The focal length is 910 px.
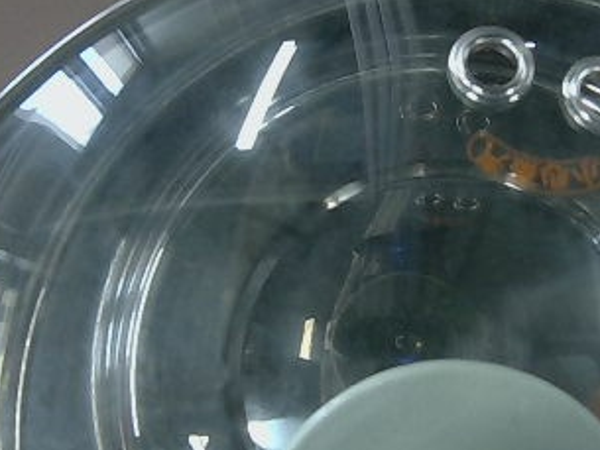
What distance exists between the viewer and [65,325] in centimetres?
22.3

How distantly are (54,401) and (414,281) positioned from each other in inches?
3.77

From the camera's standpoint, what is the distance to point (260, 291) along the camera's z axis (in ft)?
0.796

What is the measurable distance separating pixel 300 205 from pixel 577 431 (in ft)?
0.338

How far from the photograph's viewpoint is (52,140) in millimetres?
203

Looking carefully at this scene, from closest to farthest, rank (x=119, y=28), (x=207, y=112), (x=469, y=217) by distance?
(x=119, y=28) < (x=207, y=112) < (x=469, y=217)

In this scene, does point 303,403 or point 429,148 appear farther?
point 303,403

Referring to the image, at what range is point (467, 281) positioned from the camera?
246 mm

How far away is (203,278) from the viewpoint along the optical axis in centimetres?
23.6

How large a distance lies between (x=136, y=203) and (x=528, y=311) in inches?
4.27

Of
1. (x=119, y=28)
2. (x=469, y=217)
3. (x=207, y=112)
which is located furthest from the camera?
(x=469, y=217)

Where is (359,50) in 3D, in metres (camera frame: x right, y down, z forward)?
(0.014, -0.041, 0.210)

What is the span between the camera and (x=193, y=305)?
0.780 feet

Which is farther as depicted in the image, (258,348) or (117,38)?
(258,348)

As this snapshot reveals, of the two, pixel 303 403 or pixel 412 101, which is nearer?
pixel 412 101

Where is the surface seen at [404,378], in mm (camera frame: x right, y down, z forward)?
(18, 27, 158)

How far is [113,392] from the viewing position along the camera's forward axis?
23.3 centimetres

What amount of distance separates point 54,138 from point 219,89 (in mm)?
38

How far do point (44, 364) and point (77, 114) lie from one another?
61mm

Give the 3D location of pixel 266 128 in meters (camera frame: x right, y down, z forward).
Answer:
(-0.008, -0.023, 0.222)

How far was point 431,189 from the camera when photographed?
0.766 feet

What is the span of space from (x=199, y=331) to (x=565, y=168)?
0.103 m

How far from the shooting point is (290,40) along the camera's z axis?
20.6 centimetres
